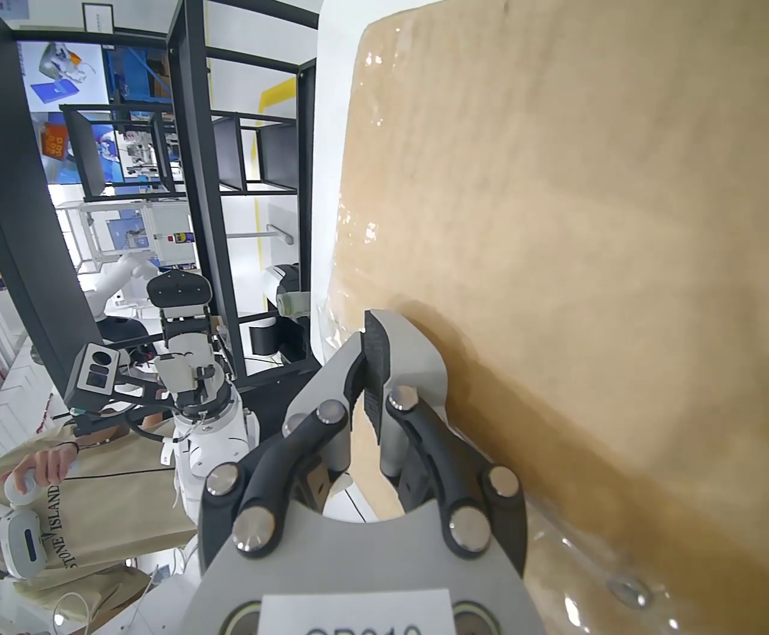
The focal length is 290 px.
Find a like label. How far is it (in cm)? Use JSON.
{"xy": [357, 614], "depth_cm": 5.3}
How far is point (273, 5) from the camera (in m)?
0.462
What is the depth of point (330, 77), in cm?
39.5
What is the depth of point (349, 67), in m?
0.357
